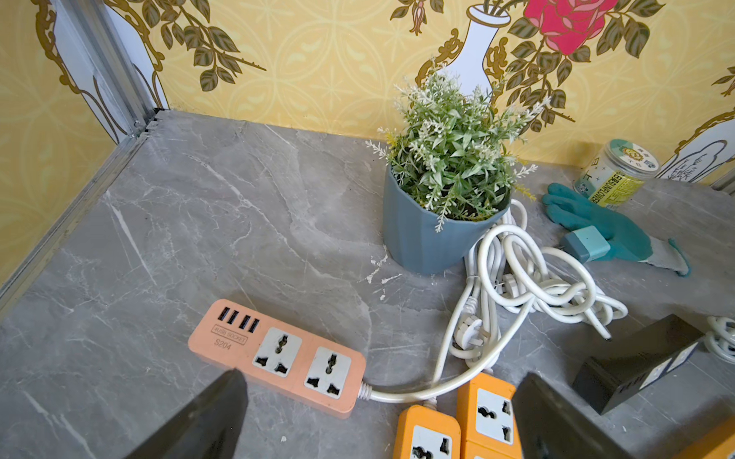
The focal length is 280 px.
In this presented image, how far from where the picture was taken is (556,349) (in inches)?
12.87

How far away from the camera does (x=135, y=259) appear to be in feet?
1.069

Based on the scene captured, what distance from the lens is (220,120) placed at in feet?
1.600

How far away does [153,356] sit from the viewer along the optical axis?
0.896 feet

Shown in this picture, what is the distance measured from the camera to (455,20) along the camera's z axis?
0.400 metres

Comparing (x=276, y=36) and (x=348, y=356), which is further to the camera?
(x=276, y=36)

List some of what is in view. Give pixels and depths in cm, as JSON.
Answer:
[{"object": "peach plastic power strip", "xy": [275, 361], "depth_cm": 25.5}]

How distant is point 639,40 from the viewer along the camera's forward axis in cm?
41.3

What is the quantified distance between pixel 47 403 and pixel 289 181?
313 mm

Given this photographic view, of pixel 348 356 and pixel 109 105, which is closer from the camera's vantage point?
pixel 348 356

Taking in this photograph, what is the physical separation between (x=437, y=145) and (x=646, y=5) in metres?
0.421

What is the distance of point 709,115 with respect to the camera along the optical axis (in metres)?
0.499

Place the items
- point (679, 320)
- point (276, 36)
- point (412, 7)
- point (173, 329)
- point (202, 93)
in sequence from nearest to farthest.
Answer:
point (173, 329)
point (679, 320)
point (412, 7)
point (276, 36)
point (202, 93)

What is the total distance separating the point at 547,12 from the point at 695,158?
19.33 inches

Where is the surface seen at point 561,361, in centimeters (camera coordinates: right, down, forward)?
(22.3, 14.2, 31.9)

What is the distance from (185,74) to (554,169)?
0.672 m

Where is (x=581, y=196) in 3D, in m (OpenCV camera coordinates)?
(0.355, -0.052, 0.458)

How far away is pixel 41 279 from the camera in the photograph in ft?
0.986
